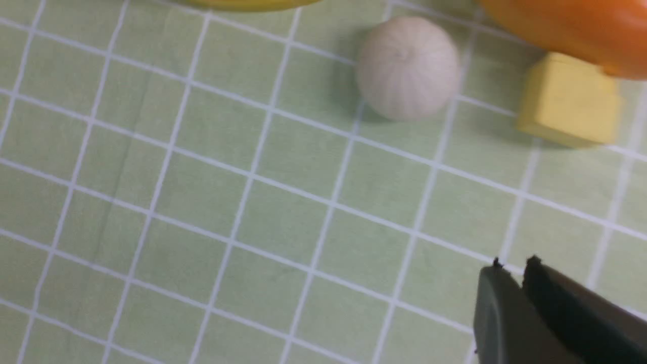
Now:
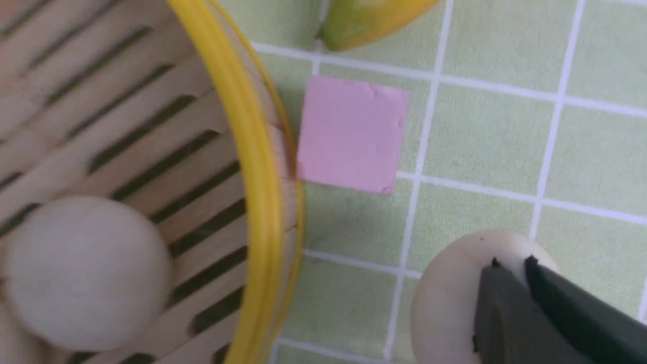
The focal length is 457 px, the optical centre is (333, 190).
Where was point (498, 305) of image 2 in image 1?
on the gripper
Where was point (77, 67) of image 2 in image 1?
out of view
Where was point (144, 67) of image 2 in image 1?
out of view
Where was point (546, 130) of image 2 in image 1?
out of view
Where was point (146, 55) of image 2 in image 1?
out of view
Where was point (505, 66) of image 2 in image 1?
out of view
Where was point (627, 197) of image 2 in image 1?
out of view
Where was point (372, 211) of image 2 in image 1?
out of view
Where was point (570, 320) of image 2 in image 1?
on the gripper
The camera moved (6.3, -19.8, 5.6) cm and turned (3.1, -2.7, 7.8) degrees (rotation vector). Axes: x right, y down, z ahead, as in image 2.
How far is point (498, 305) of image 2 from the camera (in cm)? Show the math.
In image 1: it moves with the camera, so can't triangulate
Depth ~ 9.3 cm
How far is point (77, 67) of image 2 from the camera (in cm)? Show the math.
In image 1: out of view, so can't triangulate
Depth ~ 19.0 cm
